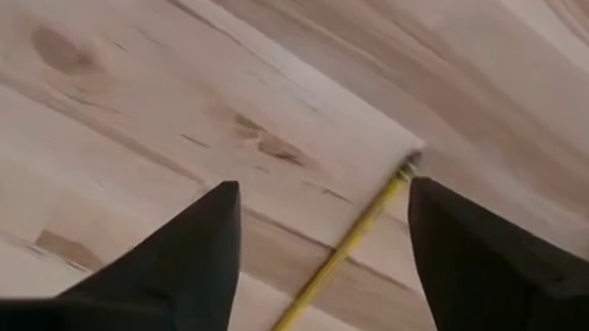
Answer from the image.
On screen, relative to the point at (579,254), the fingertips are higher.
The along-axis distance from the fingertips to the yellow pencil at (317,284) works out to 14.6 cm.
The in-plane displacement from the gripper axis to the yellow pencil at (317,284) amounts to 1.3 cm to the right and 15.0 cm down.
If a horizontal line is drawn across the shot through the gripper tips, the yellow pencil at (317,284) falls below it.
